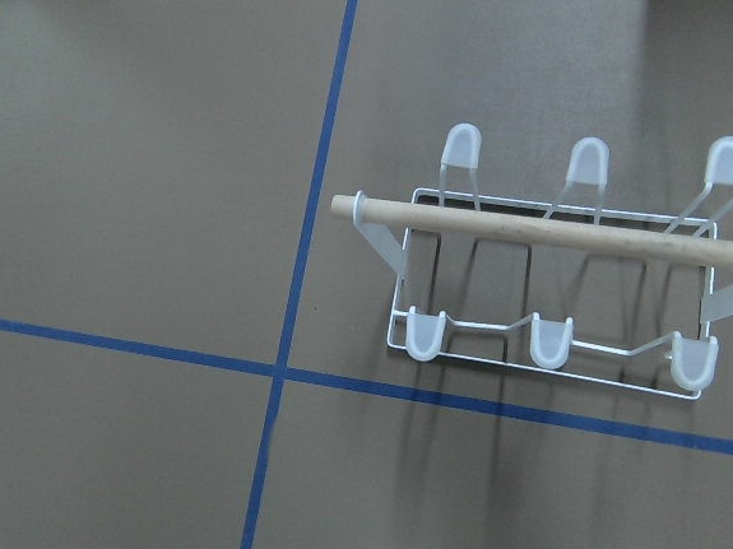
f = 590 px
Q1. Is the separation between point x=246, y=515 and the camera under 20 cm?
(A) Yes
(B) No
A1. B

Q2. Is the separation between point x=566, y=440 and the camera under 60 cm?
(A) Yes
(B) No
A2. A

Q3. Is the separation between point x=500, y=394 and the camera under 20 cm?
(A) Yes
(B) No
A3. B

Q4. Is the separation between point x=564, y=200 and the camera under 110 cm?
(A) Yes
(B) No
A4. A

